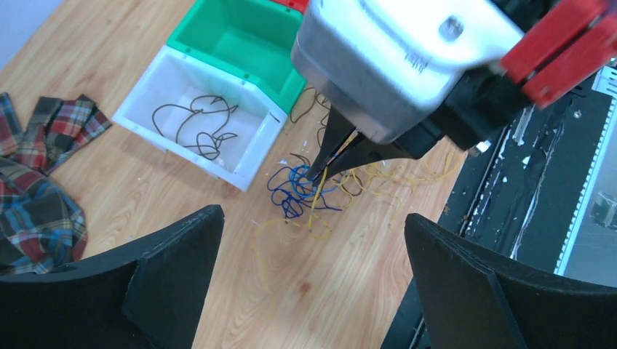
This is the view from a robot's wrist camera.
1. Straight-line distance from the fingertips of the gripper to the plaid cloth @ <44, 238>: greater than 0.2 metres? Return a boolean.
True
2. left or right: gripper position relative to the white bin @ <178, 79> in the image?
Right
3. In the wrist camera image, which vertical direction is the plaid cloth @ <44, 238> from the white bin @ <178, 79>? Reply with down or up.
Down
